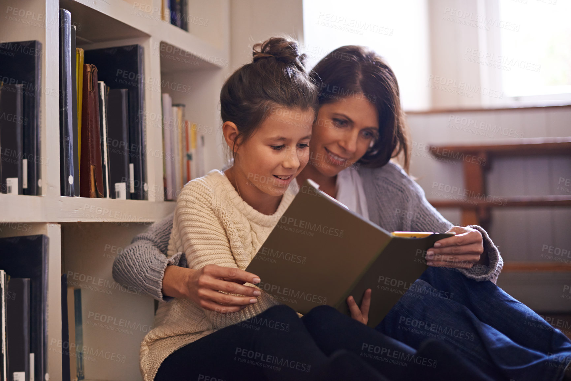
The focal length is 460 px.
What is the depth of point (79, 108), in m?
1.058
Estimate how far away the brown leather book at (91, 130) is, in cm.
107.5
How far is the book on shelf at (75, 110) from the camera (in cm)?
101.6
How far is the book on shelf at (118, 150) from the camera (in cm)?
115.4
